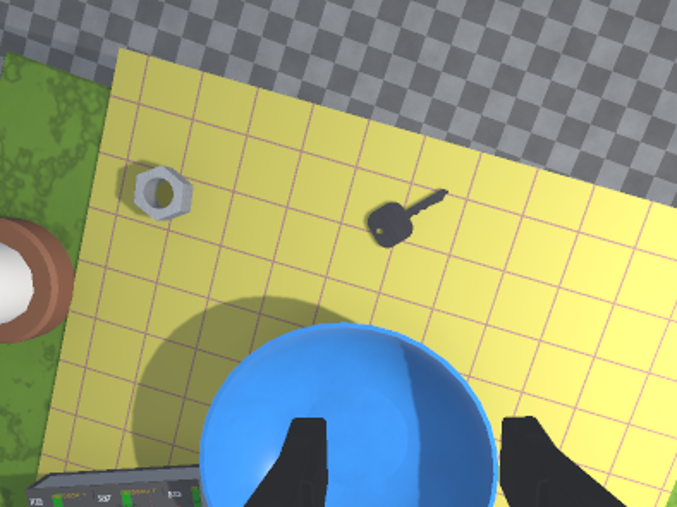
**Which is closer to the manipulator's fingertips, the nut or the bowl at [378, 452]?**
The bowl

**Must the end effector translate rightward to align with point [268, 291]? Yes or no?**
No

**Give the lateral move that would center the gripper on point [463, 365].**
Right: 5.3 cm

